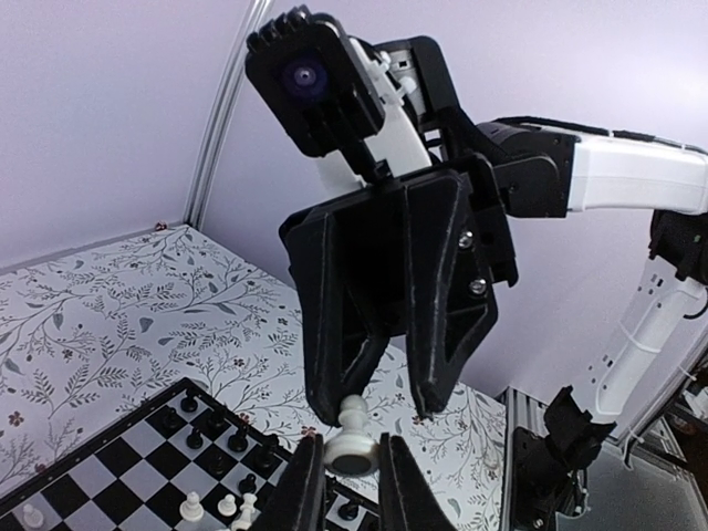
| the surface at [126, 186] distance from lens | 577mm |
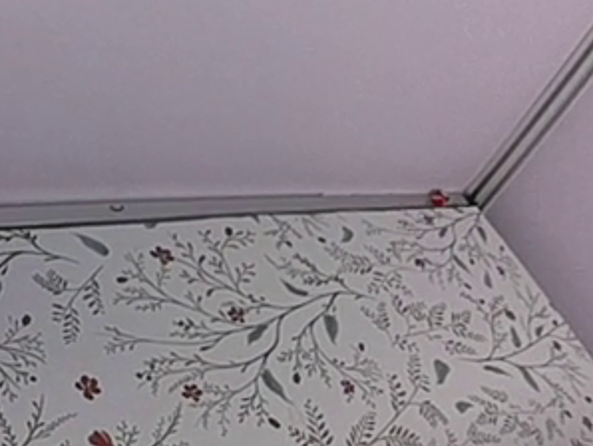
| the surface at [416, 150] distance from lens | 782mm |
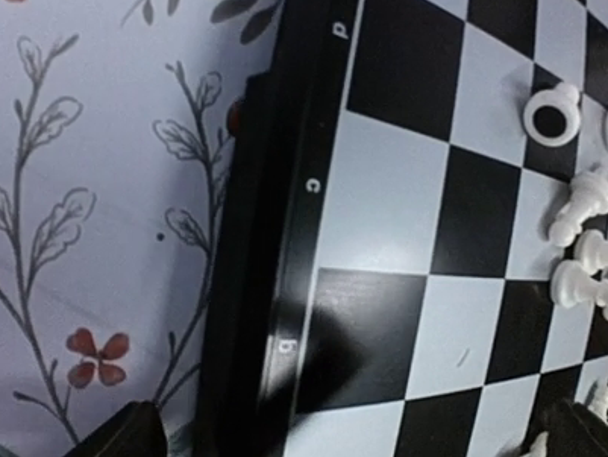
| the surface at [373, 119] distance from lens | 111mm |
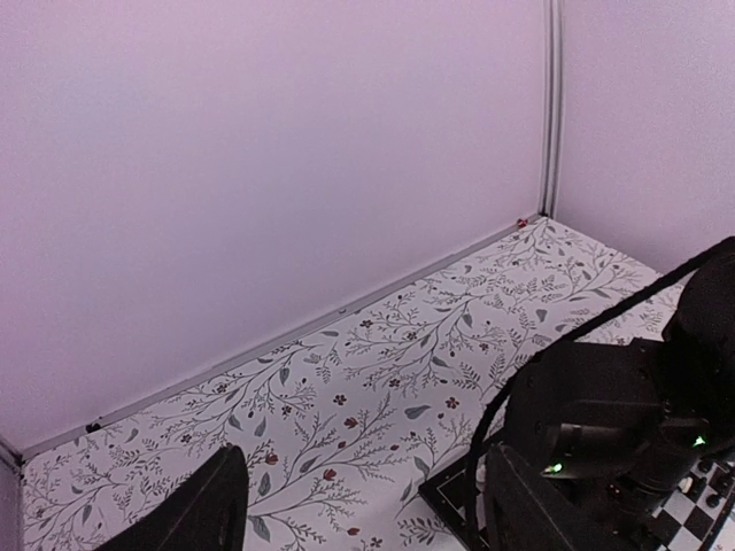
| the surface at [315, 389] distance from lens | 502mm |
